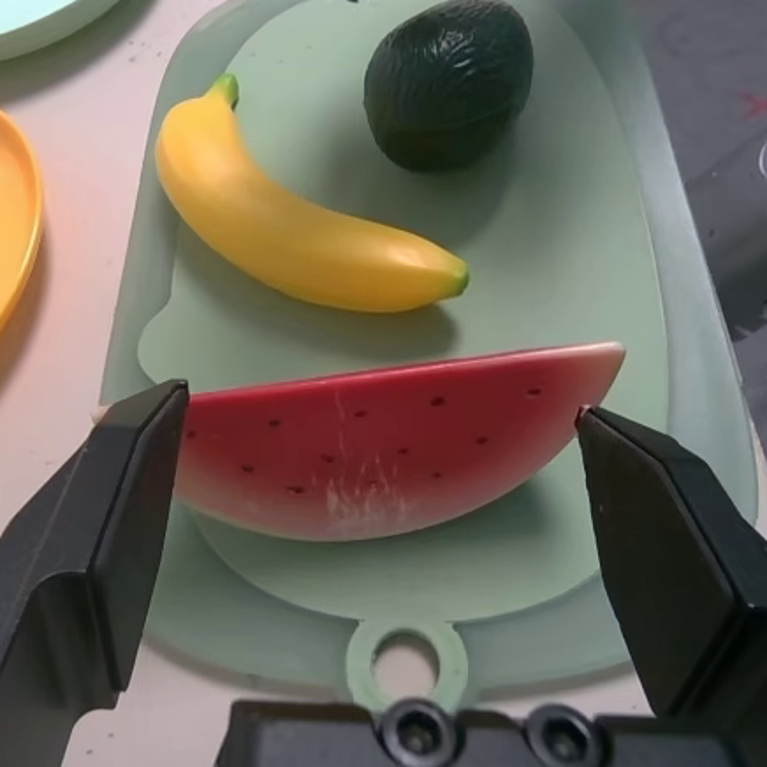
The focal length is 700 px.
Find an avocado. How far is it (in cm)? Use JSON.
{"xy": [449, 78], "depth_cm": 22.4}
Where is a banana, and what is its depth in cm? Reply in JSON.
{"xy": [322, 255], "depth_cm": 21.9}
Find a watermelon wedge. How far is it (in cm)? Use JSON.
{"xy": [379, 452], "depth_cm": 16.3}
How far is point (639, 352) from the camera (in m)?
0.21
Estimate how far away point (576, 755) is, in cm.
6.0
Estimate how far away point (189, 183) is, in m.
0.24
